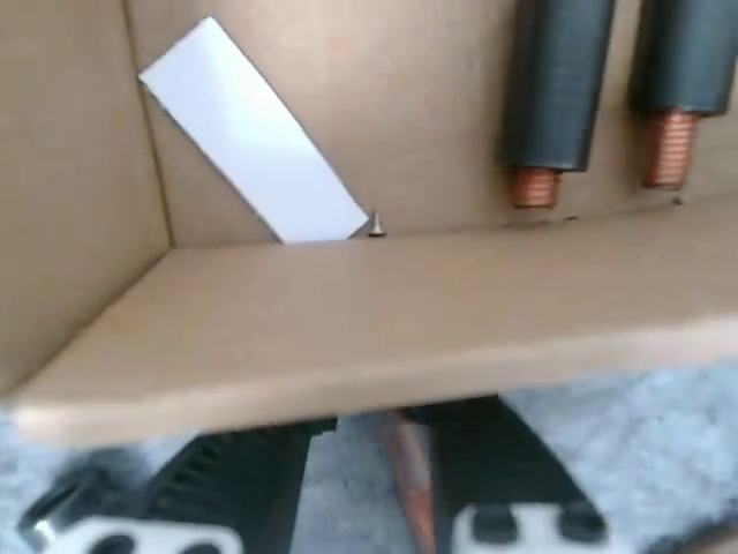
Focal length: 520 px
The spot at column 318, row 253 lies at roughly 10 cm from the camera.
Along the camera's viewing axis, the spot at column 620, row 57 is 11 cm out.
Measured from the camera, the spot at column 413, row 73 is 11 cm away.
